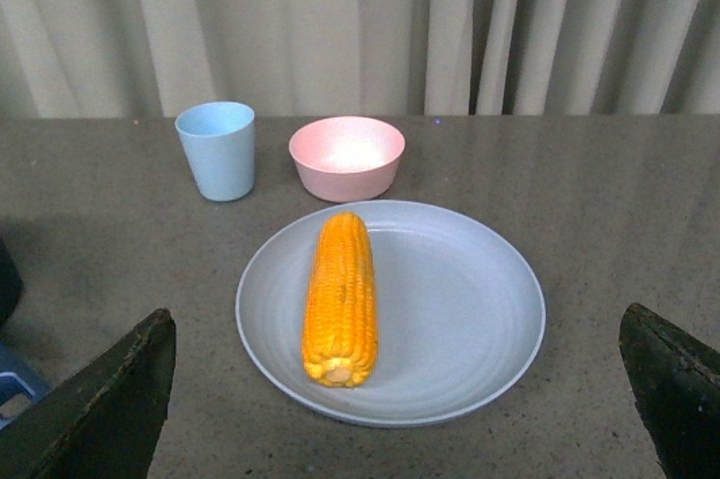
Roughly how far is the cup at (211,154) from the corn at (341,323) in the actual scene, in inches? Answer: roughly 9.3 inches
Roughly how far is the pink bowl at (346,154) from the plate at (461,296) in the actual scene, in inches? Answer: roughly 9.3 inches
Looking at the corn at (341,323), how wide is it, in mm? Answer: roughly 47 millimeters
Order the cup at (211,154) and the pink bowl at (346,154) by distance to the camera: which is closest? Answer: the cup
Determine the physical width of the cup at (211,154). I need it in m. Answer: roughly 0.066 meters
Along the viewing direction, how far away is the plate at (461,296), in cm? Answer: roughly 42.2 centimeters
